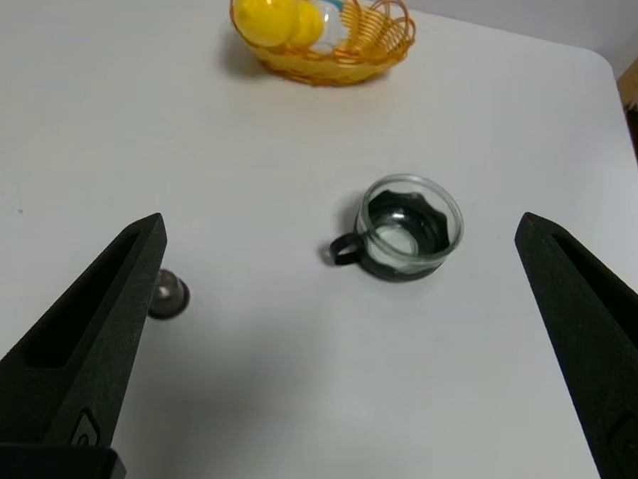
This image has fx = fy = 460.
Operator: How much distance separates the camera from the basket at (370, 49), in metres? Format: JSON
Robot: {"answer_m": 0.459}
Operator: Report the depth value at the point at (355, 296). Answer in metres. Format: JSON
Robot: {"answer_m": 0.363}
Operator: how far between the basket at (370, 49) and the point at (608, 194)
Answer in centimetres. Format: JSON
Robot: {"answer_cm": 27.3}
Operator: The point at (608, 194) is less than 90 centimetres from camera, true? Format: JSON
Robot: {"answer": true}
